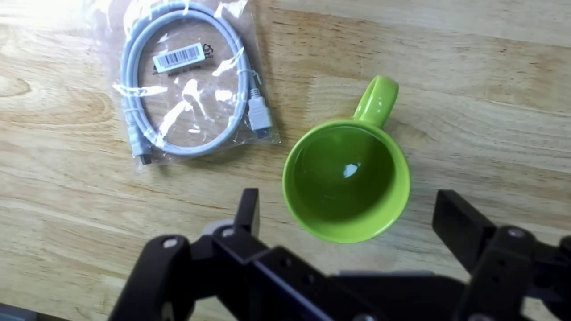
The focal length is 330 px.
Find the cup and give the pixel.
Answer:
[345,178]

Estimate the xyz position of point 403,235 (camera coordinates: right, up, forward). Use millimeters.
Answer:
(114, -71, 319)

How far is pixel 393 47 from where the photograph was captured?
29.0cm

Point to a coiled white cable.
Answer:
[184, 80]

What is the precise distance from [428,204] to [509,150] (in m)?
0.083

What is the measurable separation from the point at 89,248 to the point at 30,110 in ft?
0.532

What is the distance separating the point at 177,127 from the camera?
0.327m

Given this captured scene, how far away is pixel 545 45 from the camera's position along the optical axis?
273 mm

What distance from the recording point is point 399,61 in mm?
291

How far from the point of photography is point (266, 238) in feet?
1.112

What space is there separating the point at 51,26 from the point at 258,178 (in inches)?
10.19

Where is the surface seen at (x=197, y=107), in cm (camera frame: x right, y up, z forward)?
(-8.8, 5.4, 32.1)

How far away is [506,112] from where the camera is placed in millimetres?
286

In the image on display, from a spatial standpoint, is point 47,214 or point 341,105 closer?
point 341,105

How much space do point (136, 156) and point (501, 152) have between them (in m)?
0.341

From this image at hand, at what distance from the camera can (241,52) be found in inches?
11.69

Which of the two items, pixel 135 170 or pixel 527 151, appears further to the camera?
pixel 135 170

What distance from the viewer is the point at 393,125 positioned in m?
0.301

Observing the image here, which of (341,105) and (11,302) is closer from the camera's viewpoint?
(341,105)
